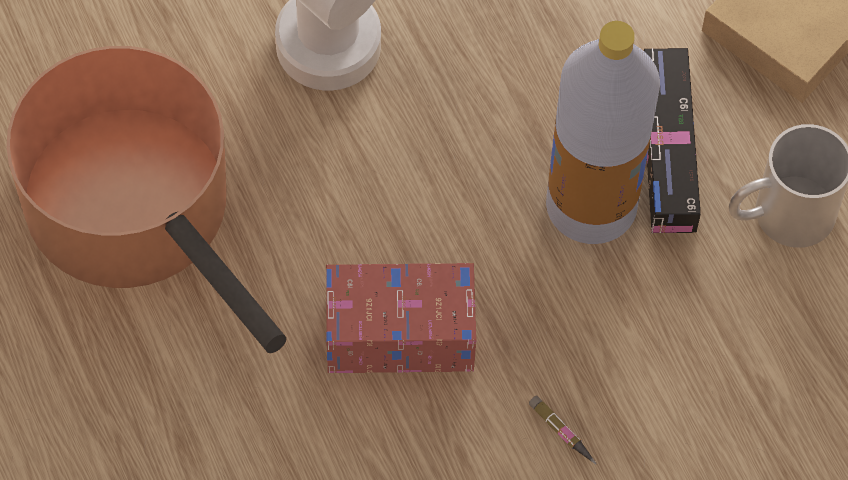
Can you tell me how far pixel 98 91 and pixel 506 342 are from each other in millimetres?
461

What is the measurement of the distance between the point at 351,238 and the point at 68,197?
274 millimetres

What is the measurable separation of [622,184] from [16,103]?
605 mm

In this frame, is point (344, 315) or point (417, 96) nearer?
point (344, 315)

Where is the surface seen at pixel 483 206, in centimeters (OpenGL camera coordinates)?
(5.7, 3.2, -268.6)

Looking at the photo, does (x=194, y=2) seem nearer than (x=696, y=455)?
No

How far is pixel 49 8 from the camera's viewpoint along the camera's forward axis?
277.8 cm

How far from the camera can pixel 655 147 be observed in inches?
105.24

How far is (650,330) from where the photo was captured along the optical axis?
2630mm

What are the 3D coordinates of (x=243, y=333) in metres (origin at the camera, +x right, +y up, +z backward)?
(-0.169, -0.087, -2.621)

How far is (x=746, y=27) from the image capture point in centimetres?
273.6

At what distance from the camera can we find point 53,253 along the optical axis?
262.2 cm

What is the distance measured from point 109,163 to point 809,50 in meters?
0.687

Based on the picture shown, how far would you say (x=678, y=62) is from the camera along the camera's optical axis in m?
2.716

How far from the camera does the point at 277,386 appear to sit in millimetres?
2597

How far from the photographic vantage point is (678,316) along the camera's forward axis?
2.637 m
